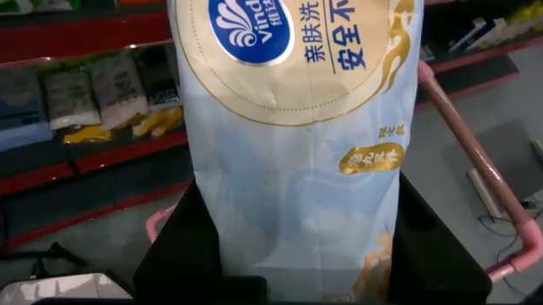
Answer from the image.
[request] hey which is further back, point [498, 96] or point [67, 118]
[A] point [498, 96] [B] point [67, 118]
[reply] [A]
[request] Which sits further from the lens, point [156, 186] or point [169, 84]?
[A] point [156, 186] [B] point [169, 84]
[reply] [A]
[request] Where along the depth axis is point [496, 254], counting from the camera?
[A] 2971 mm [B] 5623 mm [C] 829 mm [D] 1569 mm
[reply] [D]
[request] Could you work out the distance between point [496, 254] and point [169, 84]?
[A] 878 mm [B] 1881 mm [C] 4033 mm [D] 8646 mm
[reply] [B]
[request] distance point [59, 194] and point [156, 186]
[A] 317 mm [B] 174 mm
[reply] [A]
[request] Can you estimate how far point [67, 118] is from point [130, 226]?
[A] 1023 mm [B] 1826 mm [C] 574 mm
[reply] [C]
